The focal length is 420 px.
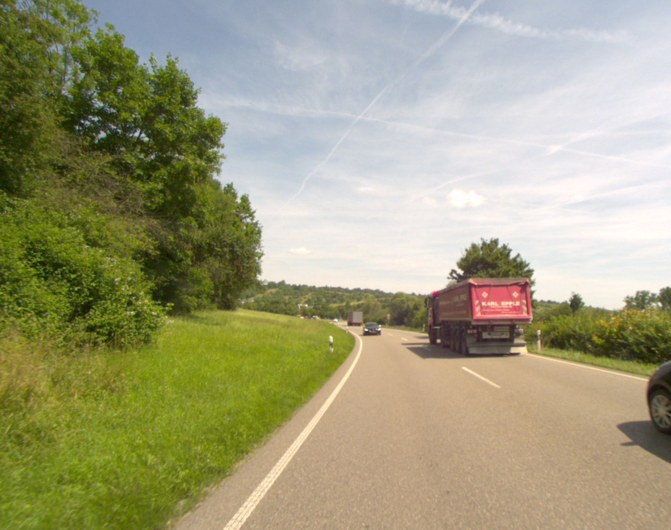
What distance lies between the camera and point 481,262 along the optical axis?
33.0 metres

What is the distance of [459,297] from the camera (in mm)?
17629

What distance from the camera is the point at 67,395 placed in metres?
6.73

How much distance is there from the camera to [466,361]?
15.4m

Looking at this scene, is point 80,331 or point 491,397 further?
point 80,331

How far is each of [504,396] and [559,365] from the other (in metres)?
6.22

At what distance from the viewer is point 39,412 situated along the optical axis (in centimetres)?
596

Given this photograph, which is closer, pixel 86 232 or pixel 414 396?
pixel 414 396

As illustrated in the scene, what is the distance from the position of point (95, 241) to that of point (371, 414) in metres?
8.84

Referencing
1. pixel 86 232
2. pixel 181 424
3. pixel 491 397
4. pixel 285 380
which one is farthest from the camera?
pixel 86 232

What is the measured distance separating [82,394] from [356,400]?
4813 mm

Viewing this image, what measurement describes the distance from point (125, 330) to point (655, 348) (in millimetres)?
15612

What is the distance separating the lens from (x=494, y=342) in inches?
568

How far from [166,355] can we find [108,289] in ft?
9.51

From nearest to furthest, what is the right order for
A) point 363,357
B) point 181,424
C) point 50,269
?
1. point 181,424
2. point 50,269
3. point 363,357

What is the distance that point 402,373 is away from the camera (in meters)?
12.8

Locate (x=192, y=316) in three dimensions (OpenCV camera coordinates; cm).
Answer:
(-1068, 421, 3400)

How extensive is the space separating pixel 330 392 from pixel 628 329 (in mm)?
12028

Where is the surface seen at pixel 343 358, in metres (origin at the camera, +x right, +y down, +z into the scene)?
(0.47, 3.95, 17.41)

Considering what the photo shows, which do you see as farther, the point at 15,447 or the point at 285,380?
the point at 285,380

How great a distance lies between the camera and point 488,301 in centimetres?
1409

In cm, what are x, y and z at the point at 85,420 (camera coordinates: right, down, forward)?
(-356, 230, 639)

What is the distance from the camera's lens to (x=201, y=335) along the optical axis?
67.7ft
